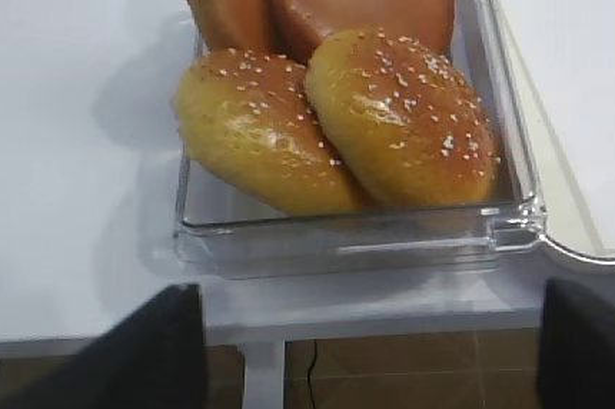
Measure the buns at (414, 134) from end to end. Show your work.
Actual size: about 8.1 cm
Opposite edges: (344, 32), (463, 205)
Size in the image = sqrt((463 - 344)^2 + (205 - 32)^2) = 210 px
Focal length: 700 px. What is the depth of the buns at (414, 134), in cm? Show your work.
Distance = focal length * actual size / size in the image = 700 * 8.1 / 210 = 27.0 cm
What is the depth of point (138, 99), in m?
0.36
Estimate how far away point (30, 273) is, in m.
0.30
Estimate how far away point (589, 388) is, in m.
0.10
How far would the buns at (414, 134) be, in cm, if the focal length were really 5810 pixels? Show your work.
Distance = focal length * actual size / size in the image = 5810 * 8.1 / 210 = 224.1 cm
